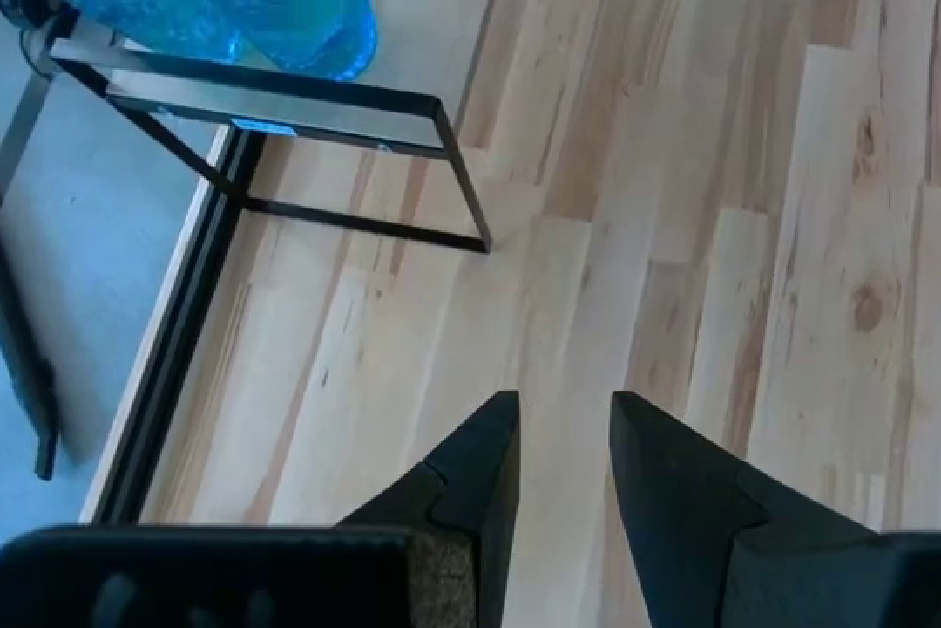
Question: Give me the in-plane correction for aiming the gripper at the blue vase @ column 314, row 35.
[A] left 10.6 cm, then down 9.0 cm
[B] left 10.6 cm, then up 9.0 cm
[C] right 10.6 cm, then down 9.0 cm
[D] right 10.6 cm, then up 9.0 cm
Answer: B

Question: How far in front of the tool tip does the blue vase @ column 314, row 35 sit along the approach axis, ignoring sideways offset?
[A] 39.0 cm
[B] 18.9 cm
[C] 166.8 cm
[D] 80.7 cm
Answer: B

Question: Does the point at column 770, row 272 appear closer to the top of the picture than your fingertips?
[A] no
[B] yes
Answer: B

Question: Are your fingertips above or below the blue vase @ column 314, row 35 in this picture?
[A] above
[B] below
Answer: B

